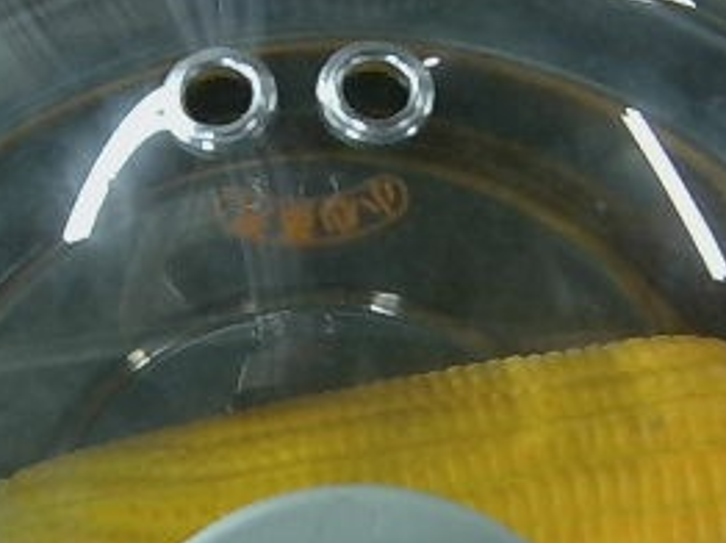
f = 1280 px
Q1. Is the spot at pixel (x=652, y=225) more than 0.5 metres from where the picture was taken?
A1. no

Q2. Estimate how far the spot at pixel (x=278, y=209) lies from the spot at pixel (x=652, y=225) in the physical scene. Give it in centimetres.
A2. 6.5

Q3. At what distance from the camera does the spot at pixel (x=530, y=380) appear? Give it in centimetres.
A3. 23.2

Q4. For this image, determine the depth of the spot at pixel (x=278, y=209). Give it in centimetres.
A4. 22.6

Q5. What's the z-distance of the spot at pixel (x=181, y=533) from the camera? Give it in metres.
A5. 0.223

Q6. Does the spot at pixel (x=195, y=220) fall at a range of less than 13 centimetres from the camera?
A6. no

